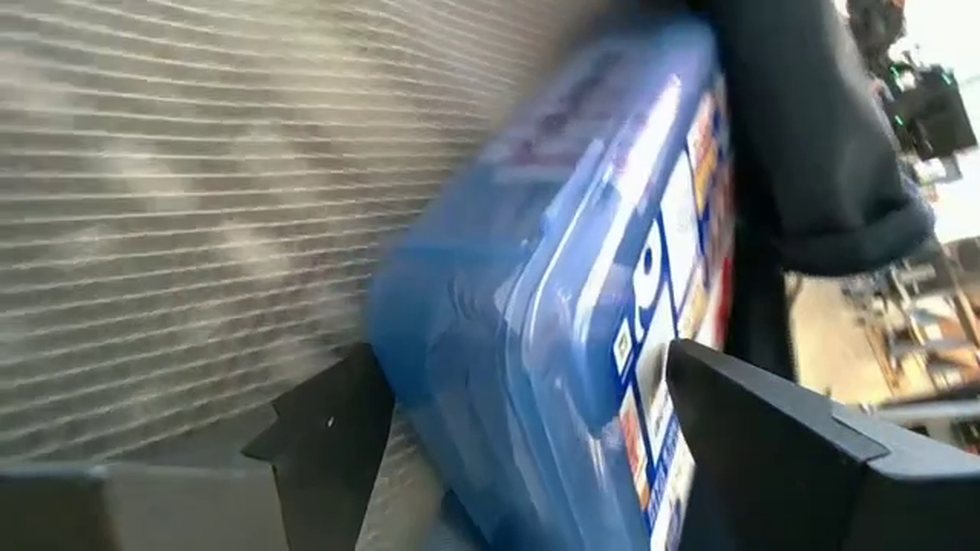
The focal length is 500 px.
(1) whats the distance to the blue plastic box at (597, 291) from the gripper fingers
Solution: Around 25 mm
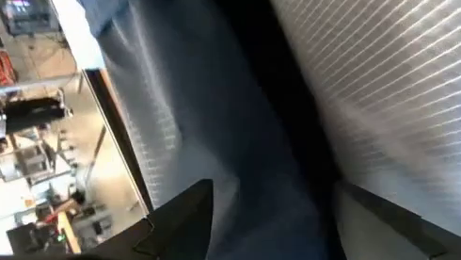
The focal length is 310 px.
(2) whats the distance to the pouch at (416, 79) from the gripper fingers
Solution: Around 59 mm
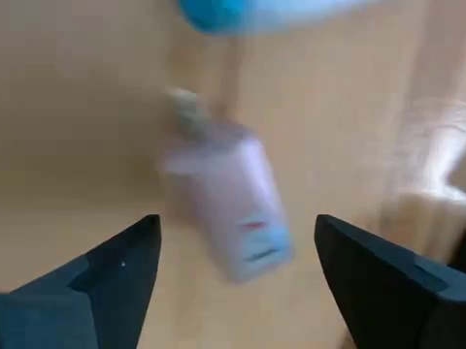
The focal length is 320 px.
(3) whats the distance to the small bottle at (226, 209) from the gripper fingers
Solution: Around 31 mm
